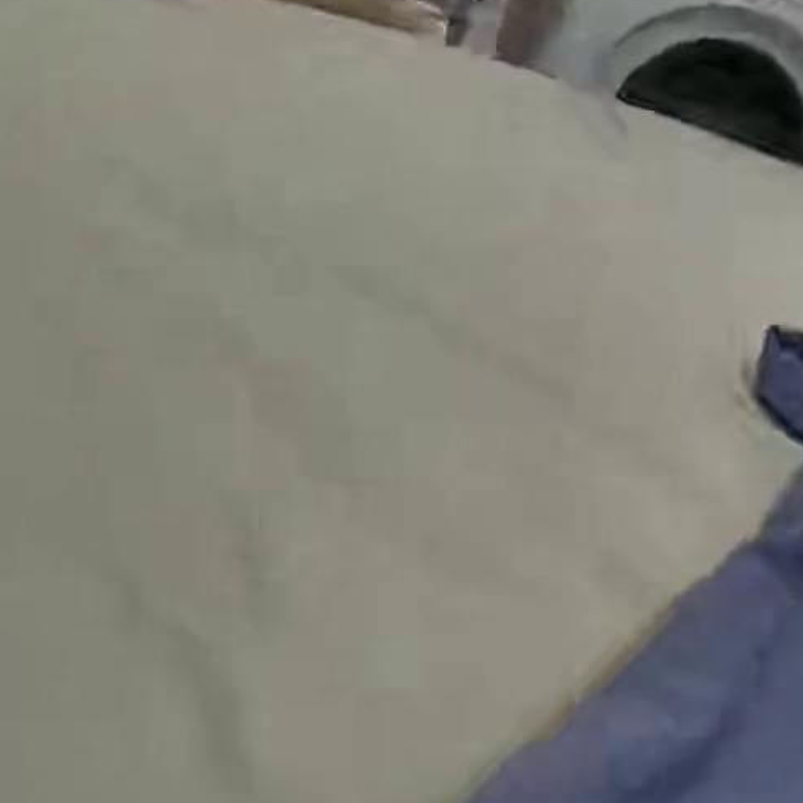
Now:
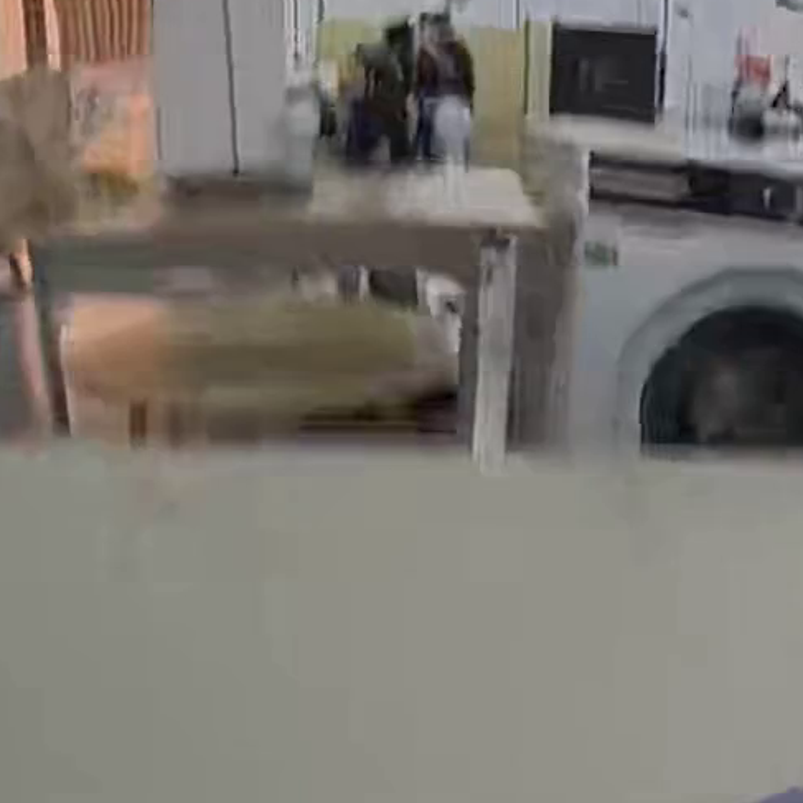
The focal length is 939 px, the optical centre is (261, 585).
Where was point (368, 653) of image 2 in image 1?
[365, 106]
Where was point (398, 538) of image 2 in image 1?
[394, 66]
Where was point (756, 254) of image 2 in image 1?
[756, 1]
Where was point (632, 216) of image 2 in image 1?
out of view
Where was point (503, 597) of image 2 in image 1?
[489, 117]
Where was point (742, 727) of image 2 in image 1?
[700, 244]
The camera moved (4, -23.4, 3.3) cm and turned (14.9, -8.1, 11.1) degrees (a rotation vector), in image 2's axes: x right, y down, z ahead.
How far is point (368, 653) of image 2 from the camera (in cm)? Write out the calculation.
In image 1: (365, 106)
Lens distortion: too large to triangulate
Estimated depth ≈ 62.7 cm
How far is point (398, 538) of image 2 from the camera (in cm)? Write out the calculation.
In image 1: (394, 66)
Lens distortion: too large to triangulate
Estimated depth ≈ 77.3 cm
